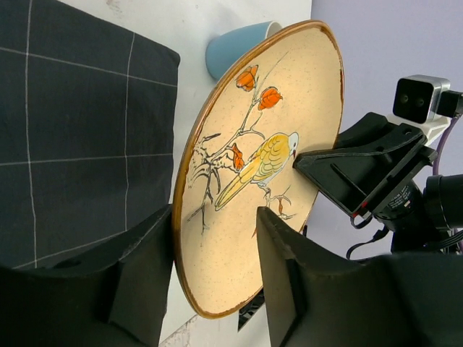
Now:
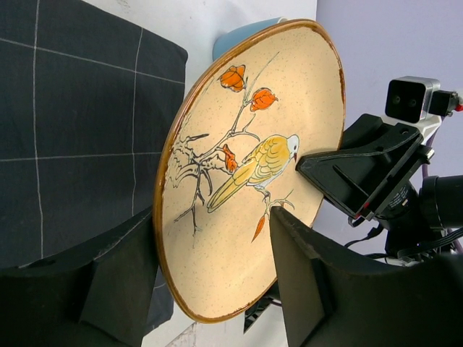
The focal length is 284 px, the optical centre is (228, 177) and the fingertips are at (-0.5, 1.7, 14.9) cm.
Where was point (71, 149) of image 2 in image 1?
[64, 152]
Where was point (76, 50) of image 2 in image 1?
[68, 55]
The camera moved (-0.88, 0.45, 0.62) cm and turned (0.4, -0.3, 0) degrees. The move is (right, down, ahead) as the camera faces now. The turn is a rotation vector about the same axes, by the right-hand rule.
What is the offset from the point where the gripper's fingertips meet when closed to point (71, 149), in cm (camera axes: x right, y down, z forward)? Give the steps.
Match in image 1: (64, 152)
Lens distortion: small
Without the rotation = (64, 152) rotated by (-0.4, 0.3, 0) degrees = (66, 154)
Disparity in x = 66 − 71 = -5 px, too small to triangulate
Estimated depth ≈ 25.5 cm
Right of the camera = (x − centre x) × depth / focal length = (71 − 228) × 25.5 / 284 = -14.1 cm
Down from the camera = (y − centre y) × depth / focal length = (149 − 177) × 25.5 / 284 = -2.5 cm
Offset = (right, down, depth) − fingertips = (-14.1, -2.5, 25.5) − (-0.5, 1.7, 14.9) = (-13.6, -4.2, 10.6) cm
Would the fingertips close on that exact spot? no
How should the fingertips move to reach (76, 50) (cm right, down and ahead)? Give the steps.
Match in image 1: (68, 55)
Lens distortion: small
Without the rotation = (68, 55) rotated by (-0.4, 0.3, 0) degrees = (70, 58)
Disparity in y = 58 − 50 = 8 px, too small to triangulate
Estimated depth ≈ 24.6 cm
Right of the camera ≈ -13.4 cm
Down from the camera ≈ -11.2 cm
Offset = (right, down, depth) − fingertips = (-13.4, -11.2, 24.6) − (-0.5, 1.7, 14.9) = (-12.9, -12.9, 9.7) cm
Would the fingertips close on that exact spot? no
